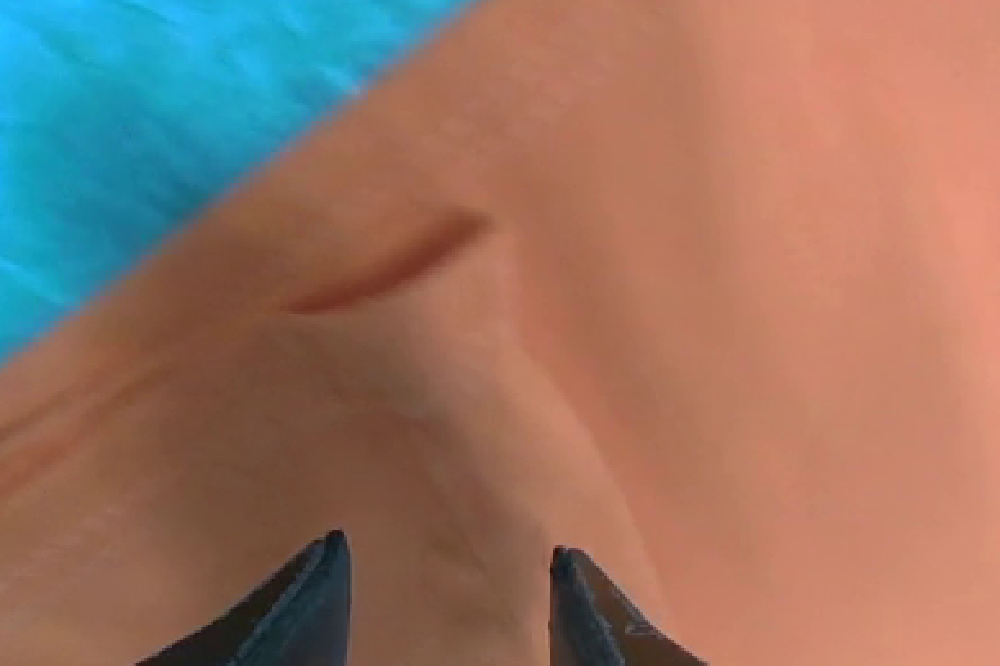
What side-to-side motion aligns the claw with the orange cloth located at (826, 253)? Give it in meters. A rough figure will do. right 0.06 m
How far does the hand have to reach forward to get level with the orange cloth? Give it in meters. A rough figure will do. roughly 0.05 m
